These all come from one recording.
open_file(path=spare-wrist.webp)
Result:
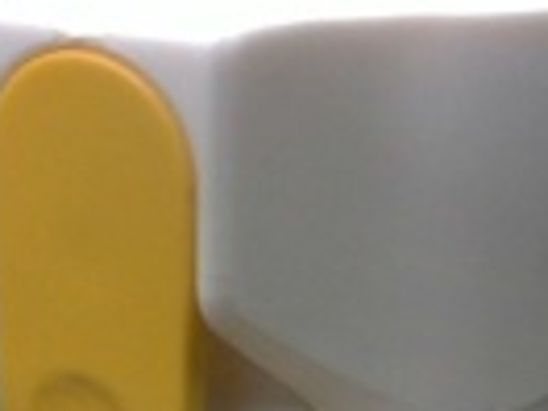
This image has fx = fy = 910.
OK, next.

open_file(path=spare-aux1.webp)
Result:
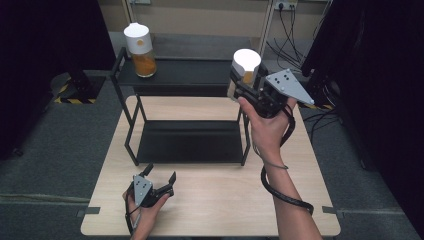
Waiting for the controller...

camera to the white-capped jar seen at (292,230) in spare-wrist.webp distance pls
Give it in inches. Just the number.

2.5

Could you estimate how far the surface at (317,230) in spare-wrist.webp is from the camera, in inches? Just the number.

2.6

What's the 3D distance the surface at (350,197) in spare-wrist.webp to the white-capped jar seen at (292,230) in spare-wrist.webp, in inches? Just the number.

0.2

